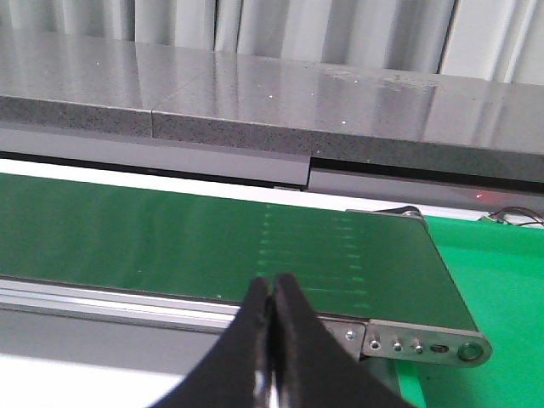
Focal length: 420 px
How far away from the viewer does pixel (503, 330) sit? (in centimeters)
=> 38.3
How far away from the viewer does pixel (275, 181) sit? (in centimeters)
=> 61.5
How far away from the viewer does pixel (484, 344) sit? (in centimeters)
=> 27.6
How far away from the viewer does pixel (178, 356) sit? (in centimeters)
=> 32.9
